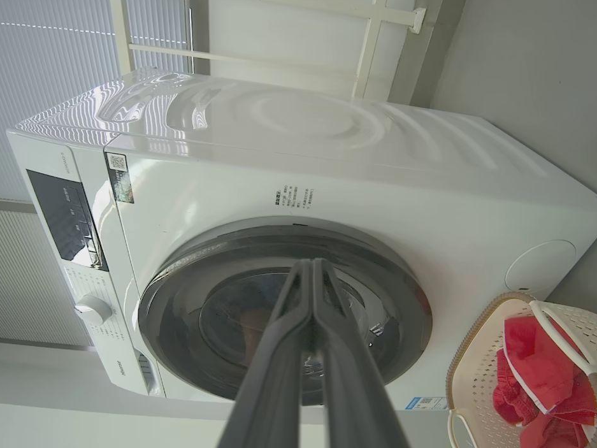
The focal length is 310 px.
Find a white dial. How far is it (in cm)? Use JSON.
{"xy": [91, 308], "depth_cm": 51.9}
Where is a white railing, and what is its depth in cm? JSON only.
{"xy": [371, 10], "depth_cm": 104.1}
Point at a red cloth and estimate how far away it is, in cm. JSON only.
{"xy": [516, 408], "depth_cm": 47.6}
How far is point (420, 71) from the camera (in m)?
1.028
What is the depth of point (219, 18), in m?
1.098
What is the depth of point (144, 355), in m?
0.603
